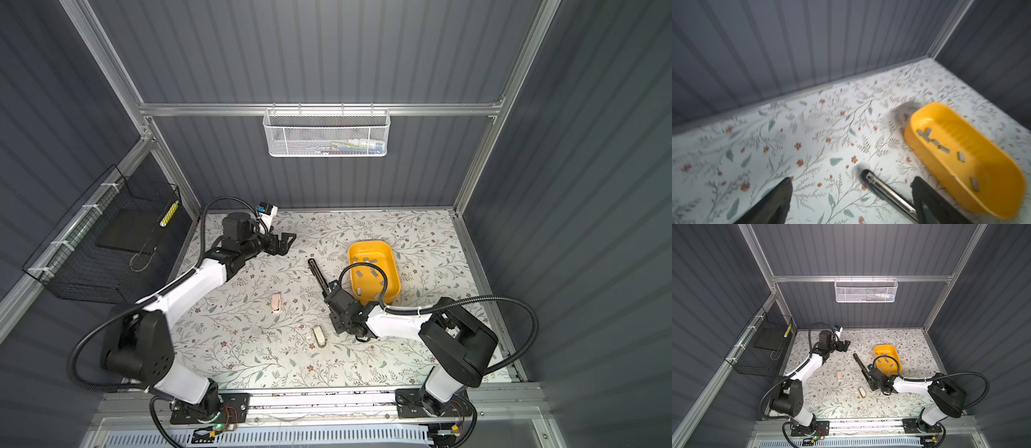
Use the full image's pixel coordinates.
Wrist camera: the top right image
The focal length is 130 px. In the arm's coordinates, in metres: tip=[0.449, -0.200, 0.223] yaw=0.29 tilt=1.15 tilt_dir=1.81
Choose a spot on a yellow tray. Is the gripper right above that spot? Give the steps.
Yellow tray: pixel (912, 135)
Spot straight below the gripper: (840, 207)
Gap right in the image ≈ 0.172 m
Gap up in the image ≈ 0.131 m
Image right, in the arm's axes = (cos(yaw), sin(yaw)) = (cos(0.29), sin(0.29)) = (0.958, 0.286)
Image up, in the arm's axes = (-sin(yaw), cos(yaw)) = (-0.286, 0.958)
Move = gap right · image right + gap up · image up = 0.172 · (0.958, 0.286) + 0.131 · (-0.286, 0.958) = (0.127, 0.175) m
Goal = tip + move = (0.449, -0.200) + (0.127, 0.175) = (0.576, -0.025) m
Length of the move = √(0.127² + 0.175²) = 0.216 m
Lined up (within 0.02 m)? 0.216 ≥ 0.02, so no
